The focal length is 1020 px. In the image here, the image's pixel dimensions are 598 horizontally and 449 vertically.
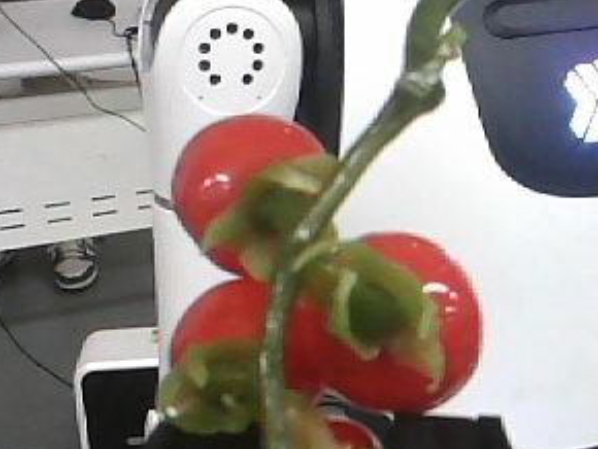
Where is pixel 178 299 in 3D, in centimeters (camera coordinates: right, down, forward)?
(-8.4, 5.2, 70.7)

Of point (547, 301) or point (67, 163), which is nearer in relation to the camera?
point (547, 301)

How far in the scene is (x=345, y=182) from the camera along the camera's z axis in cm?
11.6

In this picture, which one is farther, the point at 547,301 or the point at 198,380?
the point at 547,301

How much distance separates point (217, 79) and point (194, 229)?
52.2 centimetres

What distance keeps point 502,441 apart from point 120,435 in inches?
73.13

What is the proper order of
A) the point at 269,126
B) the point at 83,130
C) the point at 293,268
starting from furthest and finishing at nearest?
the point at 83,130 → the point at 269,126 → the point at 293,268

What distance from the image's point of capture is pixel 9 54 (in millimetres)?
1970

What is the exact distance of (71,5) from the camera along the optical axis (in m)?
2.318

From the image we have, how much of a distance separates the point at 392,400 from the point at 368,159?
0.033m

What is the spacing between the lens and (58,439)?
7.082 feet

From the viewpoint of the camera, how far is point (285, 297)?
0.363 feet

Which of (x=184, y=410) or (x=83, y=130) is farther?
(x=83, y=130)

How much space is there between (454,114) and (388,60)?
0.055m

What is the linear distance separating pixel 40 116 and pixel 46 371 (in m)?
0.614

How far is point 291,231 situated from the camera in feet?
0.370

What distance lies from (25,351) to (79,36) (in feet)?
2.679

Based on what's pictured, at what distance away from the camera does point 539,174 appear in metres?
0.621

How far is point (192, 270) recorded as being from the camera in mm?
689

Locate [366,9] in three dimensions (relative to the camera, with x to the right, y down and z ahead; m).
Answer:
(0.042, -0.135, 0.634)

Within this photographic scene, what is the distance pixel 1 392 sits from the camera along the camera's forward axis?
91.40 inches

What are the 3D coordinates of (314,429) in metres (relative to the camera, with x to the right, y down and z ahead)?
(0.002, 0.022, 0.110)

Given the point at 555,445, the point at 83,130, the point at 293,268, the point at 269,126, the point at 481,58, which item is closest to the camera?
the point at 293,268
